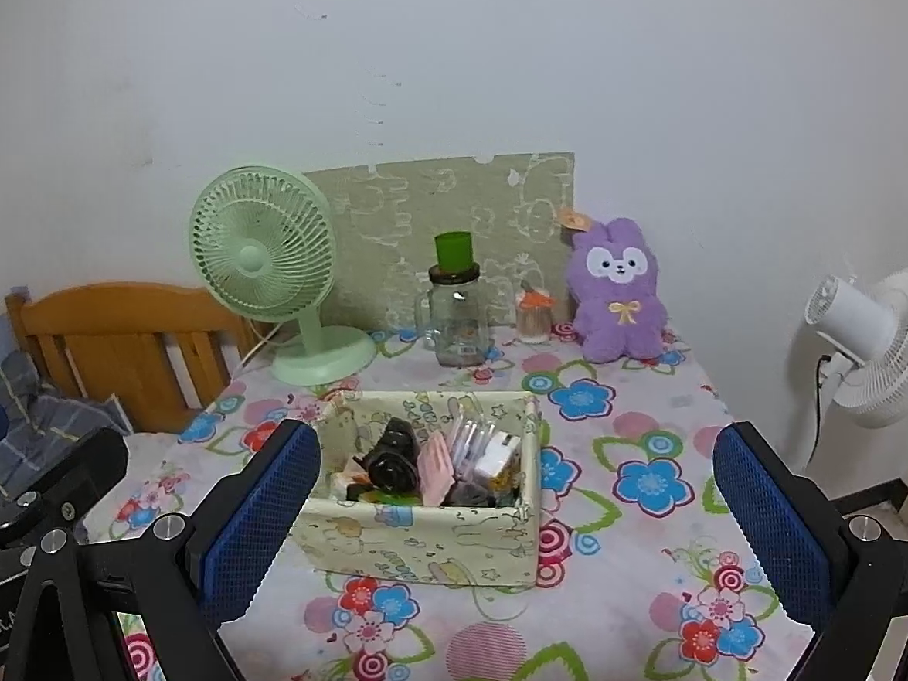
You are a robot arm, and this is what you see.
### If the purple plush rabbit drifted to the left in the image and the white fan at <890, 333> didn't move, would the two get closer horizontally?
no

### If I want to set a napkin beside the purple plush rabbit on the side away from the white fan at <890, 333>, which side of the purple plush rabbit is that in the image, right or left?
left

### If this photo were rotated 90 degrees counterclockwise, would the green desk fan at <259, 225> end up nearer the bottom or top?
bottom

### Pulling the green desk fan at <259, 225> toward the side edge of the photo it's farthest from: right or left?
right

